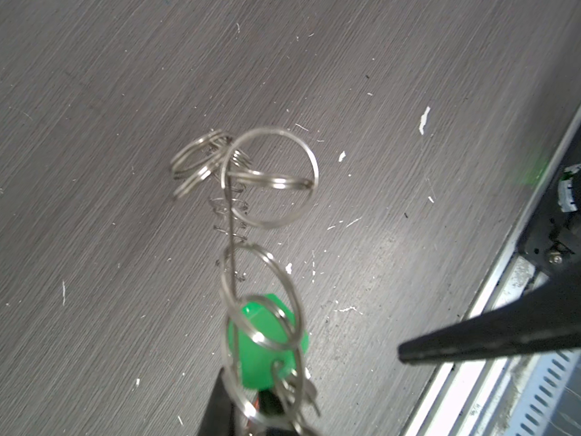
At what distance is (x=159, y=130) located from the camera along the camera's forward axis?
328 mm

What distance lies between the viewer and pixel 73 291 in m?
0.29

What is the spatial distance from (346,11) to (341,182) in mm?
204

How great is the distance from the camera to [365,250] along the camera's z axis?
36.5 centimetres

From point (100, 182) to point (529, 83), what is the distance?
0.54m

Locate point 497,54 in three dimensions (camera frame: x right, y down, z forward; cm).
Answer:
(25.7, -19.5, 42.5)

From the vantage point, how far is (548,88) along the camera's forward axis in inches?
17.12

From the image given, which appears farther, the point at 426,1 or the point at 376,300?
the point at 426,1

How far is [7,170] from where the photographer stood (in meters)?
0.29

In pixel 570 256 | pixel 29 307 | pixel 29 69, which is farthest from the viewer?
pixel 570 256

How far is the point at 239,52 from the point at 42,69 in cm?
22.8

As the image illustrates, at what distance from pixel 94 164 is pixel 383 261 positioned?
1.120 ft

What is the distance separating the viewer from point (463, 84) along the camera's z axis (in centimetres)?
41.1

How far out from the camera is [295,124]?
1.187ft

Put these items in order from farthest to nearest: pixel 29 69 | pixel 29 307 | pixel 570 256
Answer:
1. pixel 570 256
2. pixel 29 69
3. pixel 29 307

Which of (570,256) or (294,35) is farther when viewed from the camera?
(570,256)

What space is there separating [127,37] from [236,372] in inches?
15.26

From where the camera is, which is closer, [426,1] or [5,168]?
[5,168]

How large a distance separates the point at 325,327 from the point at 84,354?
10.15 inches

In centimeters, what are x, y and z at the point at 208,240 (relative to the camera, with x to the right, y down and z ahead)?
(-9.2, 2.2, 32.9)

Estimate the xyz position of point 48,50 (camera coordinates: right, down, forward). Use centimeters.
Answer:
(-27.8, -18.0, 31.0)

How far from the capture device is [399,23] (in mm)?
402

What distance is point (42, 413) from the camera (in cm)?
27.8
